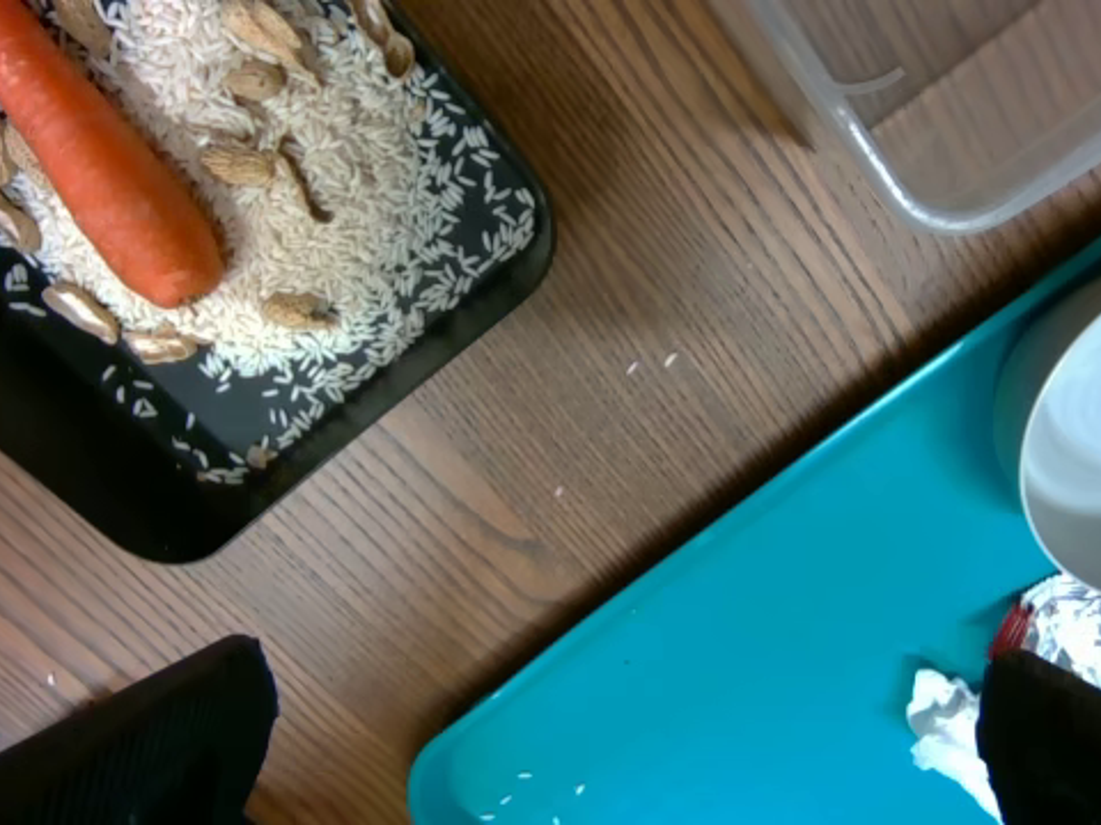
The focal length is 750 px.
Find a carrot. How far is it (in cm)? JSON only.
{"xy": [129, 202], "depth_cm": 21.4}
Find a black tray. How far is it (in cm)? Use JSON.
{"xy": [8, 365], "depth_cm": 24.5}
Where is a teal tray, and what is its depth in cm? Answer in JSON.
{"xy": [709, 709], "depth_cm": 31.9}
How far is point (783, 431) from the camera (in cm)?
27.7
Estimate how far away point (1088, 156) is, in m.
0.151
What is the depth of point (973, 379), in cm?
26.4
